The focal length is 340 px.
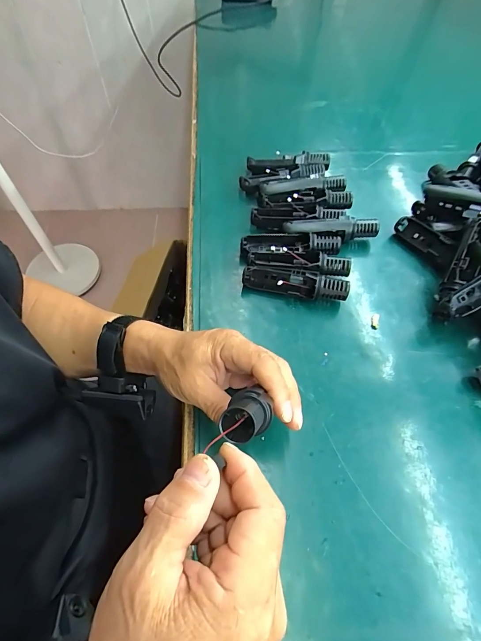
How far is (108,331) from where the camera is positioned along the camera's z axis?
32.3cm

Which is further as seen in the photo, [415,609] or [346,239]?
[346,239]

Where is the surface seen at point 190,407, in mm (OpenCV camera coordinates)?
(-51, 89, 335)

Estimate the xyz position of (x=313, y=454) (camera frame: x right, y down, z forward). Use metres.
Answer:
(0.069, 0.127, 0.313)

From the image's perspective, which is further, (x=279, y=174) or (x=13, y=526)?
(x=279, y=174)

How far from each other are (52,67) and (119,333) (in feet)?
4.482

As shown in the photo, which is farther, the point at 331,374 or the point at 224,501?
the point at 331,374

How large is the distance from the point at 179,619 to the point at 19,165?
6.154 feet

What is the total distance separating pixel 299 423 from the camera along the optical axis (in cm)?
26.0

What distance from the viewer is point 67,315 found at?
34.7 cm

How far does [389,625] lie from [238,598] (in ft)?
0.655

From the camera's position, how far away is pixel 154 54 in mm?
1101

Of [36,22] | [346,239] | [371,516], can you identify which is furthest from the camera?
[36,22]

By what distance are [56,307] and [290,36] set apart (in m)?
1.039

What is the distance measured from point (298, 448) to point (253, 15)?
1.056m

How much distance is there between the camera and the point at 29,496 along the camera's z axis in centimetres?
24.5

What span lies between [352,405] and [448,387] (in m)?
0.108

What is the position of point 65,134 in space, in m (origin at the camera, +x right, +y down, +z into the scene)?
(-0.677, -0.711, 1.351)

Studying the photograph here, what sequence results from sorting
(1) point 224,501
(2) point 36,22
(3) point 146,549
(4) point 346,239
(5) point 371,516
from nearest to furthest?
(3) point 146,549
(1) point 224,501
(5) point 371,516
(4) point 346,239
(2) point 36,22

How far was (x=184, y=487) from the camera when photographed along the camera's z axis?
0.510 ft

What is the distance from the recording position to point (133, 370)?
0.331m

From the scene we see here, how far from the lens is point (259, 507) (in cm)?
15.5

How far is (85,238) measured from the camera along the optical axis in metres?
1.694
